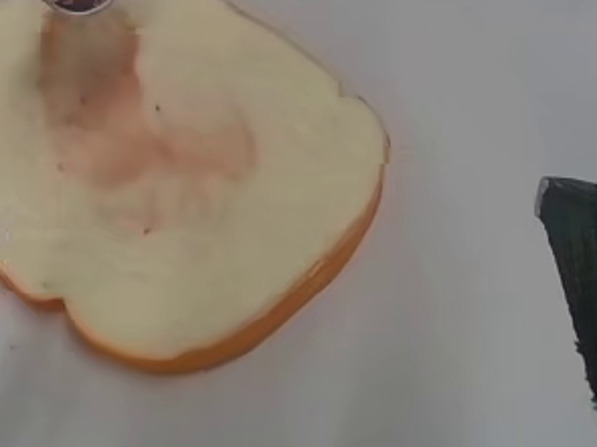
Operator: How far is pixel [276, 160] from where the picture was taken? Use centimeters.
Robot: 20.8 cm
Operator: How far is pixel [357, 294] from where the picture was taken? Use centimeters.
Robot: 20.0 cm
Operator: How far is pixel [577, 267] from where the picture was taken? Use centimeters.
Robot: 9.8 cm
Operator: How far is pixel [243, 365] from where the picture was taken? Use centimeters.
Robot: 18.6 cm
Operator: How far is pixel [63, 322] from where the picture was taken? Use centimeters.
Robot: 18.8 cm
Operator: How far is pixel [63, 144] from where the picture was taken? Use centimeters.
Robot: 20.8 cm
